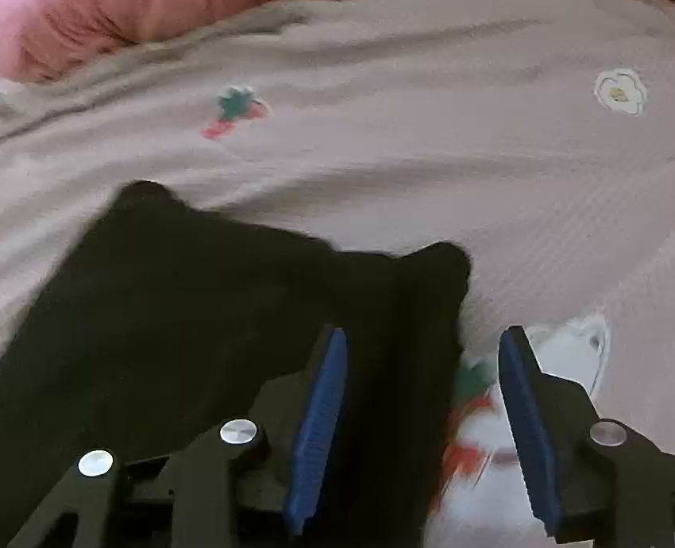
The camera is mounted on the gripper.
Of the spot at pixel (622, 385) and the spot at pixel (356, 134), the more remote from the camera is the spot at pixel (356, 134).
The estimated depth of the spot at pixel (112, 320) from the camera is 7.5 in.
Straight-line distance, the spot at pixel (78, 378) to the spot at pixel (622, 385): 8.4 in.
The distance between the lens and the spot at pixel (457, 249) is 7.3 in.
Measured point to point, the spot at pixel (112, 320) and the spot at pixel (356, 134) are 7.3 in apart.
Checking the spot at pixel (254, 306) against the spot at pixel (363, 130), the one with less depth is the spot at pixel (254, 306).
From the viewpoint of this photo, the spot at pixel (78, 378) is 7.0 in away.
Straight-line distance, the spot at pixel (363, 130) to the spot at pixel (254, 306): 6.4 in.
